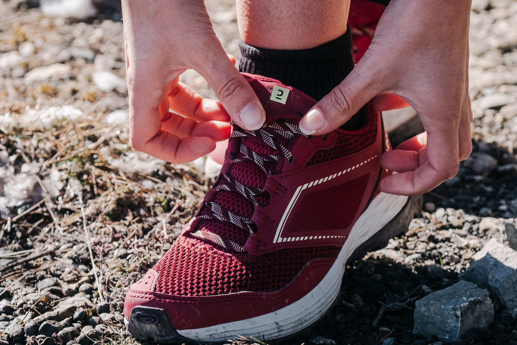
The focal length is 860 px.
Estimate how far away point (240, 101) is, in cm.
50.1
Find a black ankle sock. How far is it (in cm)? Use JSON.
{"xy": [305, 67], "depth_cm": 53.5}
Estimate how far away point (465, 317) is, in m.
0.504
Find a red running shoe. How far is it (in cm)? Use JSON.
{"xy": [272, 230], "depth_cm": 53.0}
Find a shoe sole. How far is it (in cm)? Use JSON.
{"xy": [303, 308], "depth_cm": 51.7}
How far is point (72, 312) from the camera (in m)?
0.533
